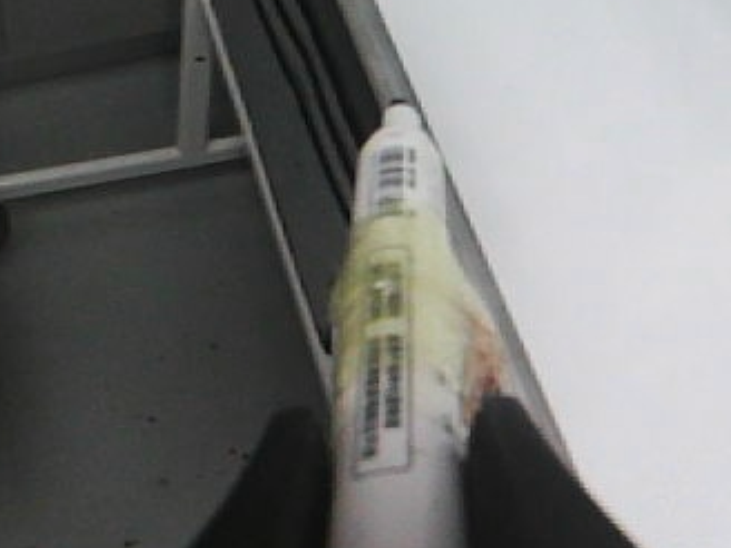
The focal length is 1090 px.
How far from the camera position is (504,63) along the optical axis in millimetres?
505

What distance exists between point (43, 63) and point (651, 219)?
1.13 metres

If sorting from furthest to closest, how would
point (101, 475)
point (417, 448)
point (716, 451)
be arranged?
point (101, 475) → point (716, 451) → point (417, 448)

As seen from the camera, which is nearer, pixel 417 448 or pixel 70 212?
pixel 417 448

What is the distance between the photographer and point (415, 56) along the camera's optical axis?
539mm

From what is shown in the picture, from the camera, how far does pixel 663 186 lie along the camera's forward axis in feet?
1.47

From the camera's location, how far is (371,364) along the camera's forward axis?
0.12m

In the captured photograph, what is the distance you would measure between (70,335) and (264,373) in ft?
0.80

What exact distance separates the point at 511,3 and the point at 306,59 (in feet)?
0.94

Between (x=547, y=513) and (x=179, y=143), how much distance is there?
4.468 ft

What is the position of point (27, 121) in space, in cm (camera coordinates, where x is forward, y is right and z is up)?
(150.0, -46.1, 21.0)

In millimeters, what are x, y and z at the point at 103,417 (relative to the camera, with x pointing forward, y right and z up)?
(1349, -315, -172)

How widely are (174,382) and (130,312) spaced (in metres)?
0.11

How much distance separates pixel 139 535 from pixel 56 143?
53.7 cm

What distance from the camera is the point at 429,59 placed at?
1.748 feet

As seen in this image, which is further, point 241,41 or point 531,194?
point 241,41

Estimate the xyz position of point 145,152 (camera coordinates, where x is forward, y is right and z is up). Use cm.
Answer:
(145.8, -29.3, 16.3)

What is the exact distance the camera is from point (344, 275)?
0.14m

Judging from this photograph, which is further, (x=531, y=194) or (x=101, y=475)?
(x=101, y=475)

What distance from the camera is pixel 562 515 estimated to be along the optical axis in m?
0.09

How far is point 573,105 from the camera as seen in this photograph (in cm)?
48.0

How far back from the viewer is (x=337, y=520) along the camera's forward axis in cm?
9.8

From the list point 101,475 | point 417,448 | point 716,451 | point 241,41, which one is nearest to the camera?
point 417,448
